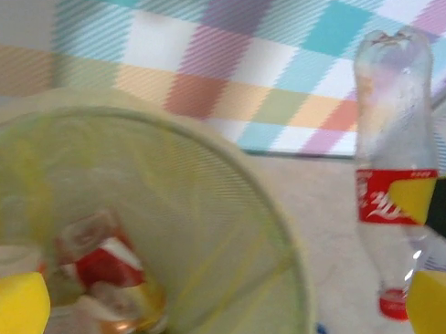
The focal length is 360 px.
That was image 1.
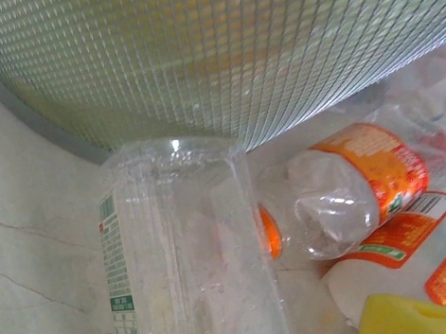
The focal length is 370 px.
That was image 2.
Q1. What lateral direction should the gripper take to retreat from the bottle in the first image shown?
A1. Left

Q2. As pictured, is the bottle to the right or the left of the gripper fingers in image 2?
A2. Right

